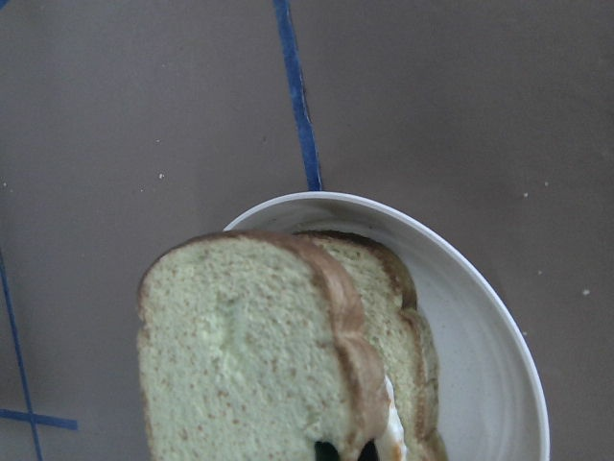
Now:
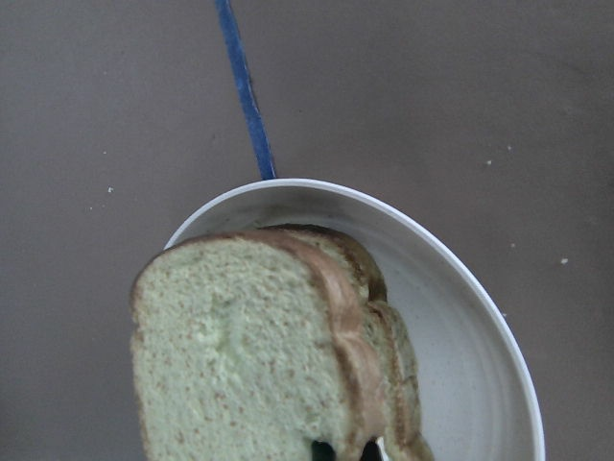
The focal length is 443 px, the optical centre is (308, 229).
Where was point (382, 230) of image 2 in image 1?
[419, 247]
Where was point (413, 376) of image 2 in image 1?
[434, 379]
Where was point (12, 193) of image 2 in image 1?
[66, 168]
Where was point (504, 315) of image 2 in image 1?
[524, 334]
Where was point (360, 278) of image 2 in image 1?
[395, 288]
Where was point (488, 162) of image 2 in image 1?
[525, 195]
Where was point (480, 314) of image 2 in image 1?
[502, 331]
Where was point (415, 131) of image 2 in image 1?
[459, 157]
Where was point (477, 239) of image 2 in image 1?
[506, 263]
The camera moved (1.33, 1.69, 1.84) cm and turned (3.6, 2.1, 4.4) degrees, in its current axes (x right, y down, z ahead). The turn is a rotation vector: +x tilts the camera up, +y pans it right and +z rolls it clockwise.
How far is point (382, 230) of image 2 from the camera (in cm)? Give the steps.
Match in image 1: (419, 247)
Lens distortion: small
Corrected for the turn = (419, 247) rotated by (-3.6, -2.1, -4.4) degrees = (404, 267)
Parallax in y = 267 - 230 = 37 px
Pixels from centre = 267 - 229 = 38 px
Depth = (focal length × move down - pixels from centre × move ahead) / parallax = (443 × 1.69 - 38 × 1.84) / 37 = (748.67 - 69.92) / 37 = 678.75 / 37 = 18.3 cm
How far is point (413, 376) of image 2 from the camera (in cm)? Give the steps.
Match in image 1: (434, 379)
Lens distortion: small
Corrected for the turn = (434, 379) rotated by (-3.6, -2.1, -4.4) degrees = (432, 399)
Parallax in y = 399 - 376 = 23 px
Pixels from centre = 399 - 229 = 170 px
Depth = (focal length × move down - pixels from centre × move ahead) / parallax = (443 × 1.69 - 170 × 1.84) / 23 = (748.67 - 312.8) / 23 = 435.87 / 23 = 19.0 cm
